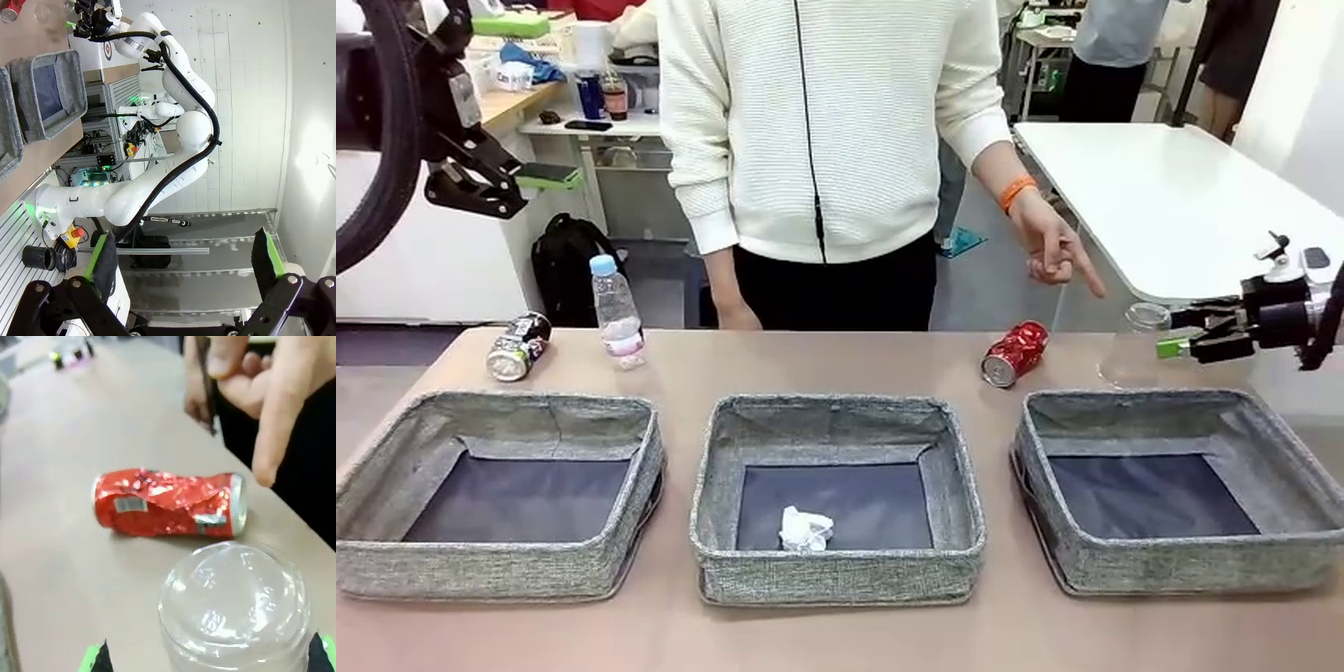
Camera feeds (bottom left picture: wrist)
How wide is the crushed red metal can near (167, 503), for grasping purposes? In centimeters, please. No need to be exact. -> Approximately 5 centimeters.
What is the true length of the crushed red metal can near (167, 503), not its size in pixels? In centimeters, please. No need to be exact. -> Approximately 13 centimeters.
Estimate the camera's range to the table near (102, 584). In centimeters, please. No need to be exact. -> Approximately 29 centimeters.
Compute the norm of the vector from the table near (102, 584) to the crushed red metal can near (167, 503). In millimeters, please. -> Approximately 83 millimeters.
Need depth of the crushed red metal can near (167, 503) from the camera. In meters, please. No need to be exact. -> Approximately 0.28 meters.
